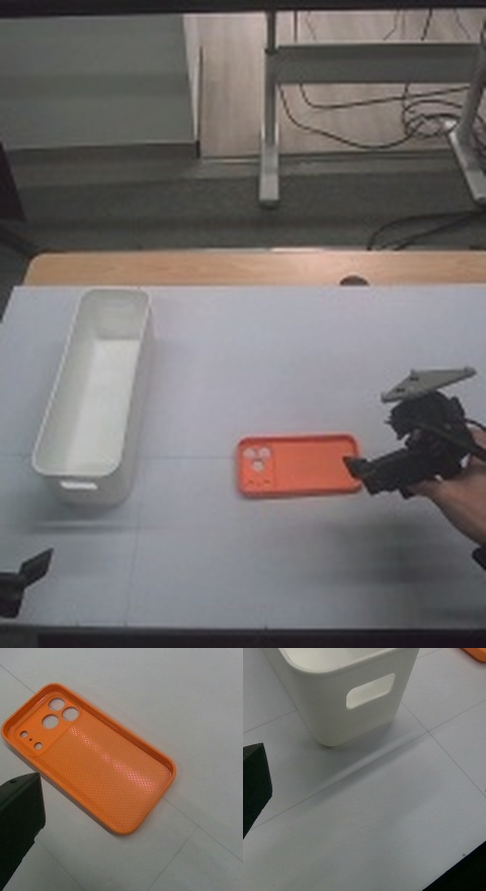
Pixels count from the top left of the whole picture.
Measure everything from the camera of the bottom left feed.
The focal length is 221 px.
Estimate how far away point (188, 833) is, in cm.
17.2
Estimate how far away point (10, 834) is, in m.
0.069
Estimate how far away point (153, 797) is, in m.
0.183
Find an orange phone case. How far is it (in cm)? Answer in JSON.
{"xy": [89, 757], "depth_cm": 19.7}
